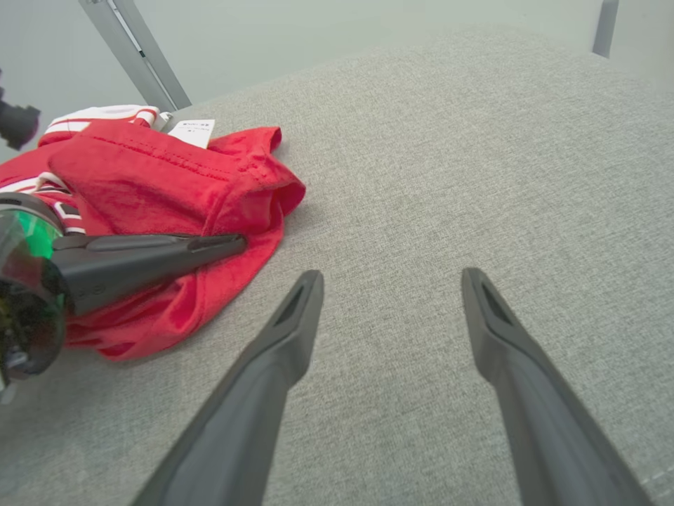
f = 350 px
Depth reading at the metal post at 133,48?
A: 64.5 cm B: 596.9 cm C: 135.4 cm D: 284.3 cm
A
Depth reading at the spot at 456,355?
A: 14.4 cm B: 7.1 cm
A
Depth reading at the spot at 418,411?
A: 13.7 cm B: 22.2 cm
A
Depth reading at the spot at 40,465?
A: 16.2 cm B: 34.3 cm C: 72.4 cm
A
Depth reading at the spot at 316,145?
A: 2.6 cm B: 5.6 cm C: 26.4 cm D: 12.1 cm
C
